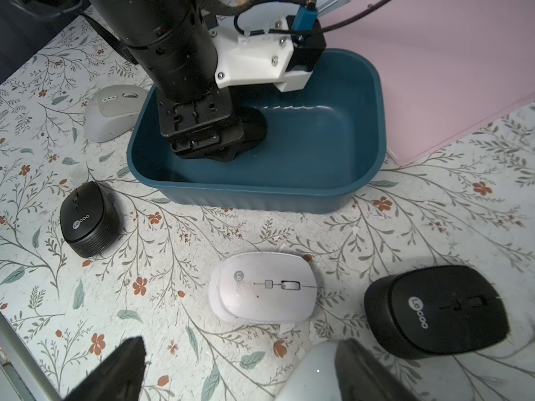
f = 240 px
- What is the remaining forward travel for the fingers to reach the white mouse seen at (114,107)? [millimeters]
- Around 294 mm to go.
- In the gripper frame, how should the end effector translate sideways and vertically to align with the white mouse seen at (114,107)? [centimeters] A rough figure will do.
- It's 18 cm left and 6 cm up in the gripper's frame.
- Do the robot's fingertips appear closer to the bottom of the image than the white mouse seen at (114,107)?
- Yes.
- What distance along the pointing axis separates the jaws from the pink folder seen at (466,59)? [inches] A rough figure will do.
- 11 in ahead.
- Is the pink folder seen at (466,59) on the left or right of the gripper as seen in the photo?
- For the pink folder seen at (466,59), it's right.
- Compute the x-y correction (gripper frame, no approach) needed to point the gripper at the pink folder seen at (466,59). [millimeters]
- Aligning the claw with the pink folder seen at (466,59) in the gripper frame takes 264 mm right and 110 mm up.
